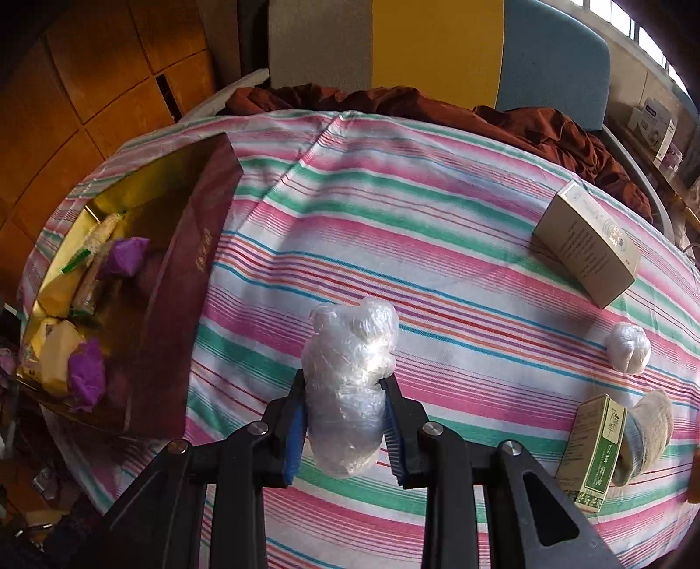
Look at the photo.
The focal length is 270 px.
How big is the depth gap between pixel (154, 129) and pixel (383, 470)? Write numbers in words.
Six hundred eleven millimetres
Please verify whether the lens is less than 300 millimetres from pixel (235, 408). True or false?
True
Now determine: pixel (313, 147) or pixel (180, 137), which is farther from the camera?
Pixel (180, 137)
